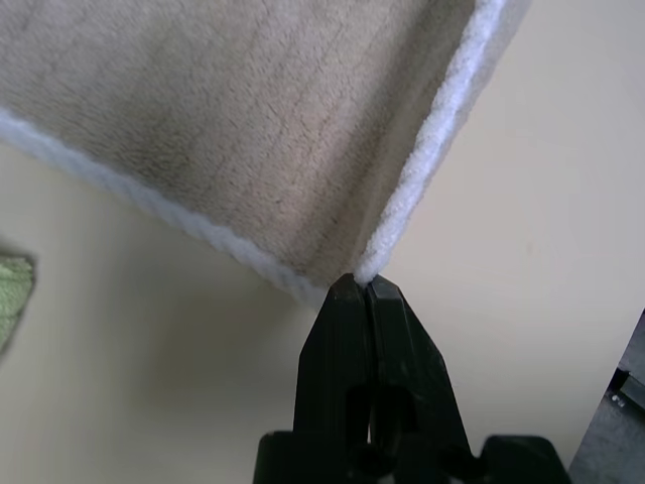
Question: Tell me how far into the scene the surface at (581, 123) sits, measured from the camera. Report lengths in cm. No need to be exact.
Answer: approx. 18 centimetres

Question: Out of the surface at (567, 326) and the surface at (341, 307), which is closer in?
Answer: the surface at (341, 307)

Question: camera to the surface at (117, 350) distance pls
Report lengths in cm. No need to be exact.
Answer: approx. 16 centimetres

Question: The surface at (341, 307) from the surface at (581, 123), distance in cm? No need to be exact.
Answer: approx. 16 centimetres

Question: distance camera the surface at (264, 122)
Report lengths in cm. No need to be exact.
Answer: approx. 16 centimetres

